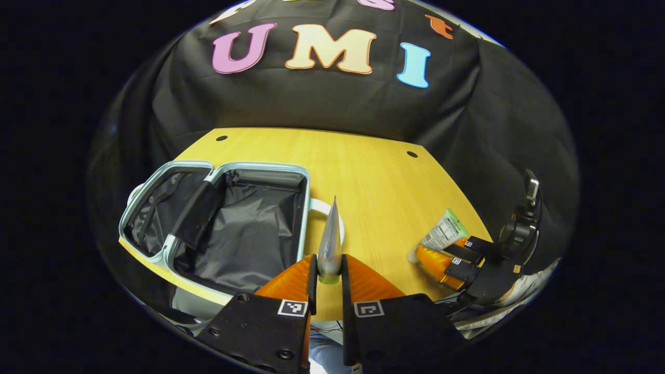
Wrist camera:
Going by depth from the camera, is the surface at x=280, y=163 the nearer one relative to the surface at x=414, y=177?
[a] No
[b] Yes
b
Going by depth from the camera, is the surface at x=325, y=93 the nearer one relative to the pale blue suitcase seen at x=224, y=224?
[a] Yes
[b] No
b
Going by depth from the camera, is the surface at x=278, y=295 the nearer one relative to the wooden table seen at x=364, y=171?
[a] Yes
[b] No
a
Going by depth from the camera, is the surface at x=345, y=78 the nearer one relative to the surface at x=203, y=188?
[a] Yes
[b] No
b
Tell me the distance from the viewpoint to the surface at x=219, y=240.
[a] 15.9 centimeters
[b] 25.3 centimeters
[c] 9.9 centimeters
b
